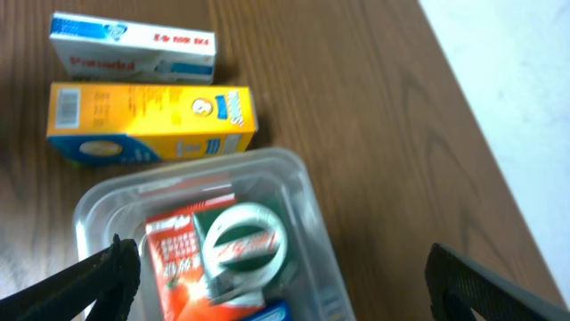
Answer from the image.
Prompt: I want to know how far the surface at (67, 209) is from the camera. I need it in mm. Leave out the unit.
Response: 223

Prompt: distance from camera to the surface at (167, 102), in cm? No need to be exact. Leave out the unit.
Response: 21

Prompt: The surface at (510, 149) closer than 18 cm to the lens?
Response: No

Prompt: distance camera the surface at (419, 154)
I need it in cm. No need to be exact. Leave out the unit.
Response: 36

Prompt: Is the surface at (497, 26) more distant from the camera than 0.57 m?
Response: No

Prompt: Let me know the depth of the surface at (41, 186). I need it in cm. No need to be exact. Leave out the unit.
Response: 22

